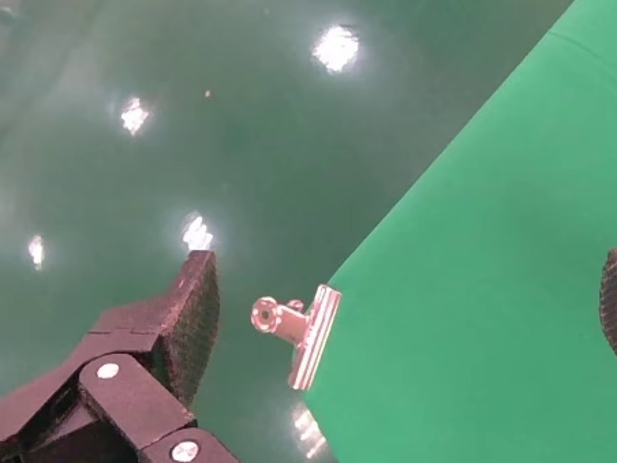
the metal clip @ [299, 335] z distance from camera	44.1 centimeters
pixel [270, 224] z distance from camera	51.5 centimeters
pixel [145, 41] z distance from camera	73.6 centimeters
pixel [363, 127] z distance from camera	46.1 centimeters
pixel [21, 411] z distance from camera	10.2 centimeters
